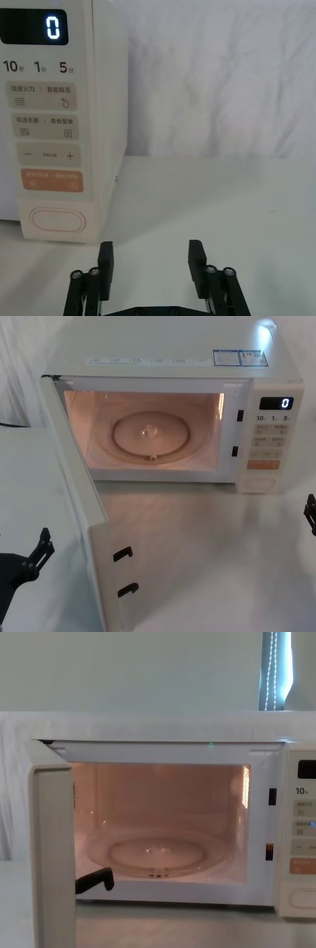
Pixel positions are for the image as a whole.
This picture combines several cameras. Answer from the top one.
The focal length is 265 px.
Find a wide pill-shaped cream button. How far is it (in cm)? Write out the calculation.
Position in the image: (56, 220)
Opposite edges: (30, 218), (84, 221)
Span in the image = sqrt((84 - 30)^2 + (221 - 218)^2) = 54 px
Physical span ≈ 5.7 cm
Distance = focal length * physical span / span in the image = 265 * 5.7 / 54 = 28.0 cm
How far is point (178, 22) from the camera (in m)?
0.504
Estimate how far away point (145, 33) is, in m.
0.511
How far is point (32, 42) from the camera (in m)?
0.199
